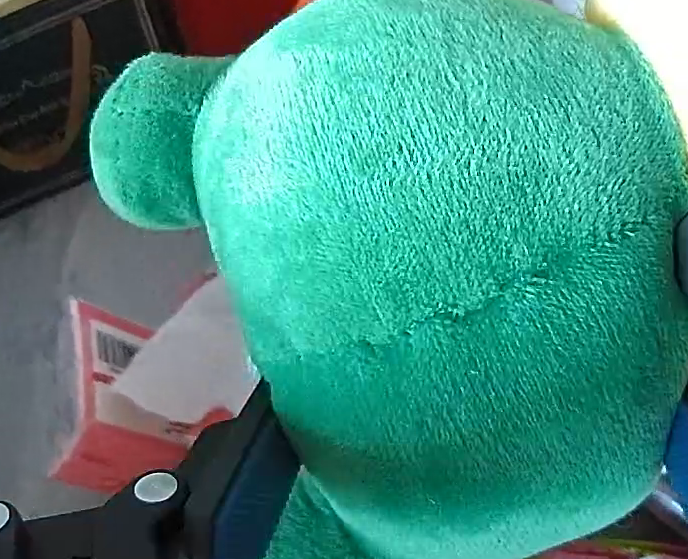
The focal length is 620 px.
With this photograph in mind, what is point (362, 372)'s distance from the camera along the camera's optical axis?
0.301 feet

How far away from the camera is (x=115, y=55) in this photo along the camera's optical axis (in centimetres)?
49.0

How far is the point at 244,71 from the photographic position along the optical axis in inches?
3.81

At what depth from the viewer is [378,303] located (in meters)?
0.087

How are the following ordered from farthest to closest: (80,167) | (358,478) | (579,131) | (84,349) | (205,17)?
(80,167)
(205,17)
(84,349)
(358,478)
(579,131)

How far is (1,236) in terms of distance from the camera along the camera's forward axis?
1.753ft

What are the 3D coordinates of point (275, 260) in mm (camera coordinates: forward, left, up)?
(91, 10, 3)

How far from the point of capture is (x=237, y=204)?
9.4cm

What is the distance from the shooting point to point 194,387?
0.812ft

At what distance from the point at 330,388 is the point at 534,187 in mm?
44

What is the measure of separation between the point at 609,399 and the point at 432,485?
1.24 inches

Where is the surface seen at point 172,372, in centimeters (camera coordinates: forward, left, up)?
(25.7, 7.5, -4.1)

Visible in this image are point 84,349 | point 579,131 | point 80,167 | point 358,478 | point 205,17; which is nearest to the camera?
point 579,131

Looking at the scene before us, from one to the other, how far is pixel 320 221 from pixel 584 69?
0.045 m

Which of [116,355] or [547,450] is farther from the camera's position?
[116,355]

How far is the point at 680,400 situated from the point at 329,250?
63 millimetres

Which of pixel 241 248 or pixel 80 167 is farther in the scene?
pixel 80 167

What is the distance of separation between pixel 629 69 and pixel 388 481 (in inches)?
3.03

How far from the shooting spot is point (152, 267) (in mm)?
467

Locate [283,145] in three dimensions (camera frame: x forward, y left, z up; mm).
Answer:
(88, 9, 19)

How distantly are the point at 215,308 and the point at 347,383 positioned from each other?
0.190 m

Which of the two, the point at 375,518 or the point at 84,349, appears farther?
the point at 84,349

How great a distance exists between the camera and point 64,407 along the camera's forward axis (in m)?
0.264
